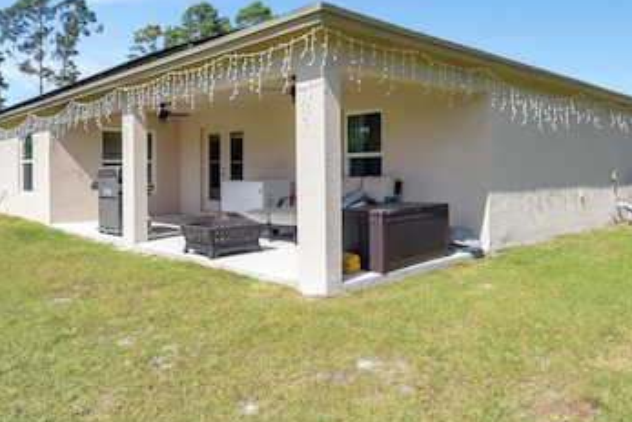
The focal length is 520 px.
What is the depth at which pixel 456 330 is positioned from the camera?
4280 mm

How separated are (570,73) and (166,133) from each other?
29.9 ft

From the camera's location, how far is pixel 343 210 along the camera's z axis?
6.17m

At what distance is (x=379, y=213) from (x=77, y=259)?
450cm

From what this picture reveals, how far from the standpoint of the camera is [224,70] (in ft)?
22.0

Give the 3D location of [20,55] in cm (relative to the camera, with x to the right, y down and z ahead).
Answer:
(-2173, -1166, 3870)

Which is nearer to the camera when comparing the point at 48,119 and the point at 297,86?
the point at 297,86

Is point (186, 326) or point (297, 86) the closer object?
point (186, 326)

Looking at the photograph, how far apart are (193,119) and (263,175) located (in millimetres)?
2809

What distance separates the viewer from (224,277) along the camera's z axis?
6.26 meters

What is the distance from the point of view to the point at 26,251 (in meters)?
8.36

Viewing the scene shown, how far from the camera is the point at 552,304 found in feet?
16.0

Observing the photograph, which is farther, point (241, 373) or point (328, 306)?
point (328, 306)

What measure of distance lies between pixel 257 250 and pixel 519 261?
12.3 ft

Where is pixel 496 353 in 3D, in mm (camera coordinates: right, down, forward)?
(1307, 1014, 3753)

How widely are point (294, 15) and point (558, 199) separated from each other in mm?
6443

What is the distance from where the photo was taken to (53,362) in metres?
3.80

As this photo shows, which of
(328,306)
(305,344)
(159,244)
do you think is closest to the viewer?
(305,344)

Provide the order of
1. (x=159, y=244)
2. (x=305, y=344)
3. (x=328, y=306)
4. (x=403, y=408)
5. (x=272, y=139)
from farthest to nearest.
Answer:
(x=272, y=139)
(x=159, y=244)
(x=328, y=306)
(x=305, y=344)
(x=403, y=408)

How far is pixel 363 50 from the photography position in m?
5.53

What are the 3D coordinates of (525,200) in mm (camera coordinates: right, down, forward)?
(3445, -180, 8280)

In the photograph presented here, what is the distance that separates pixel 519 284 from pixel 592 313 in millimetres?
1066

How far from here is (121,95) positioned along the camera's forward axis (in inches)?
347
